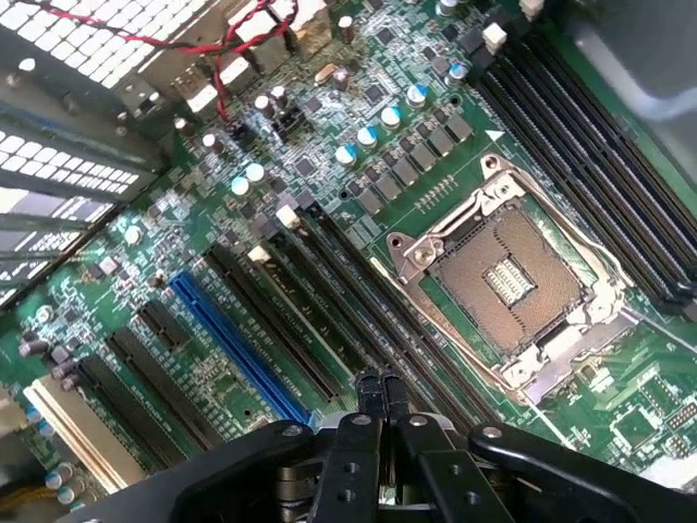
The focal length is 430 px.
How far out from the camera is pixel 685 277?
19.4 centimetres

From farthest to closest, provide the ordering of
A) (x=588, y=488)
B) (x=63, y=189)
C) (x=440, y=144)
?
(x=440, y=144) > (x=63, y=189) > (x=588, y=488)

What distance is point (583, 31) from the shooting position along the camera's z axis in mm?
187

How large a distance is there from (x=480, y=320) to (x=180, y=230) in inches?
5.78

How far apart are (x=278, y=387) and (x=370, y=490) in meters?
0.123

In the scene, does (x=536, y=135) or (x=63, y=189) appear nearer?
(x=63, y=189)

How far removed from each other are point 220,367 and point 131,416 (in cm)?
4.7

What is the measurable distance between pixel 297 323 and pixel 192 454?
0.270 feet

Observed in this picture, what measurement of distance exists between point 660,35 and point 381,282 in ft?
0.470

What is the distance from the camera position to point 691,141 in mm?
179

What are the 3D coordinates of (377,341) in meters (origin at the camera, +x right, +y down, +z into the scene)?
(0.014, 0.035, 0.200)

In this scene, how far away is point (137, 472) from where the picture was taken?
20.1cm

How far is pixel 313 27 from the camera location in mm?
176

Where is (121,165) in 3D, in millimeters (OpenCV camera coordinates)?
(-91, -41, 170)

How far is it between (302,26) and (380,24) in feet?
0.150

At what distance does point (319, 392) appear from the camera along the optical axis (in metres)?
0.193

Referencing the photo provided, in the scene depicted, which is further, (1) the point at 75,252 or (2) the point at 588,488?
(1) the point at 75,252

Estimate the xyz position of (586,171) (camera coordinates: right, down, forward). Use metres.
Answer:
(0.106, -0.042, 0.190)

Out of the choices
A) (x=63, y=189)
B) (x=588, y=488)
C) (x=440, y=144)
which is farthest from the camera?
(x=440, y=144)

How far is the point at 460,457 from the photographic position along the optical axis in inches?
3.50

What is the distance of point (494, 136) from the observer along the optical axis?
0.641 feet

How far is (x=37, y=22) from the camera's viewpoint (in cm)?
11.8

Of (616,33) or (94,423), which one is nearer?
(616,33)
